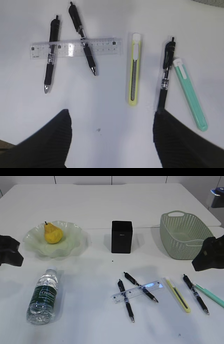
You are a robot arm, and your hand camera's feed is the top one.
- the knife located at 135,70 horizontal side vs hand: Right.
- the knife located at 135,70 depth along approach from the gripper tips: 18 cm.
